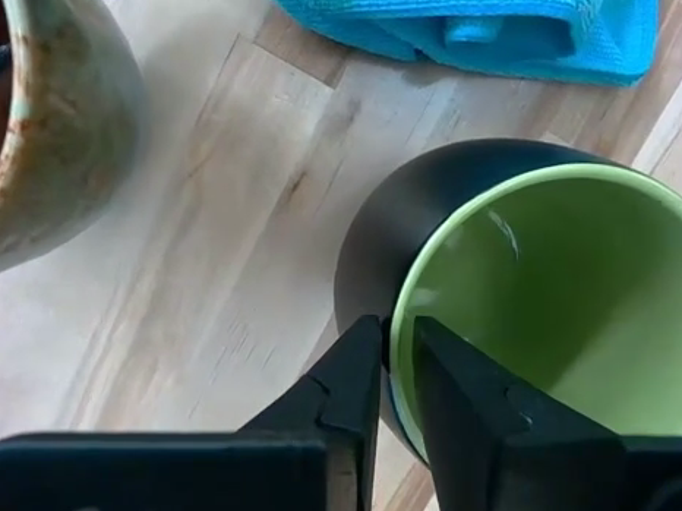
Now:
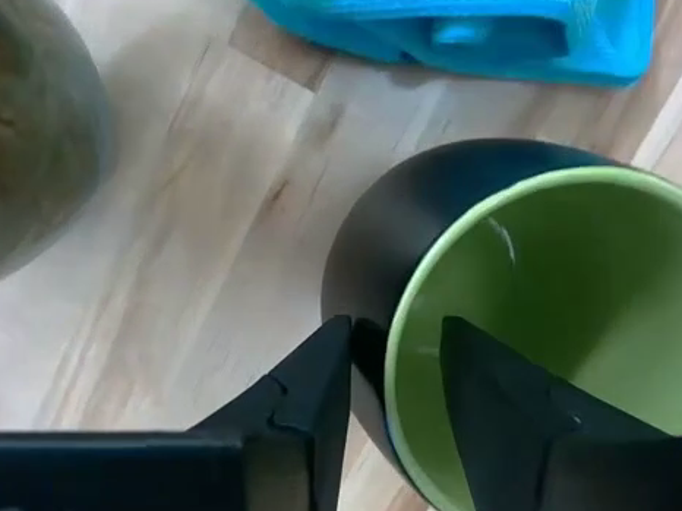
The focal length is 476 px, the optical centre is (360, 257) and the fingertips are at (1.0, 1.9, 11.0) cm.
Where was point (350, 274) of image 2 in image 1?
[360, 264]
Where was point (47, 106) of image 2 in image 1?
[100, 92]
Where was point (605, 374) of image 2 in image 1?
[596, 368]
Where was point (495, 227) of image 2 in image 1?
[495, 221]
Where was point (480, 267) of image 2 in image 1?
[483, 258]
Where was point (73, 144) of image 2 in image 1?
[117, 128]
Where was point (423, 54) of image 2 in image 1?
[436, 52]
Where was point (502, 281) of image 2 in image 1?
[504, 273]
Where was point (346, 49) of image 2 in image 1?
[363, 46]
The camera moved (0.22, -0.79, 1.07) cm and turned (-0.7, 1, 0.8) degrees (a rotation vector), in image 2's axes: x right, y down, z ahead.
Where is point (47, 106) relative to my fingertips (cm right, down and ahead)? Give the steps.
Same point in image 1: (100, 92)
Lens distortion: small
Without the rotation = (100, 92) rotated by (0.7, -1, -0.8) degrees = (86, 88)
Disparity in x = 86 - 47 = 39 px
Pixels from centre = 86 - 360 = -274 px
Depth = (focal length · move right - pixels from centre · move ahead) / disparity = (476 · 0.22 - (-274) · 1.07) / 39 = (104.72 - (-293.18)) / 39 = 397.9 / 39 = 10.2 cm
Right of the camera = (x - centre x) · depth / focal length = (47 - 360) · 10.2 / 476 = -6.7 cm
Down from the camera = (y - centre y) · depth / focal length = (106 - 257) · 10.2 / 476 = -3.2 cm
Offset = (right, down, depth) - fingertips = (-6.7, -3.2, 10.2) - (1.0, 1.9, 11.0) = (-7.7, -5.1, -0.8) cm
Is that point where the fingertips would close? no
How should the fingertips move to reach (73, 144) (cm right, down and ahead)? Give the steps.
Same point in image 1: (117, 128)
Lens distortion: small
Without the rotation = (117, 128) rotated by (0.7, -1, -0.8) degrees = (104, 124)
Disparity in x = 104 - 73 = 31 px
Pixels from centre = 104 - 360 = -256 px
Depth = (focal length · move right - pixels from centre · move ahead) / disparity = (476 · 0.22 - (-256) · 1.07) / 31 = (104.72 - (-273.92)) / 31 = 378.64 / 31 = 12.2 cm
Right of the camera = (x - centre x) · depth / focal length = (73 - 360) · 12.2 / 476 = -7.4 cm
Down from the camera = (y - centre y) · depth / focal length = (144 - 257) · 12.2 / 476 = -2.9 cm
Offset = (right, down, depth) - fingertips = (-7.4, -2.9, 12.2) - (1.0, 1.9, 11.0) = (-8.4, -4.8, 1.2) cm
Is that point where the fingertips would close? no
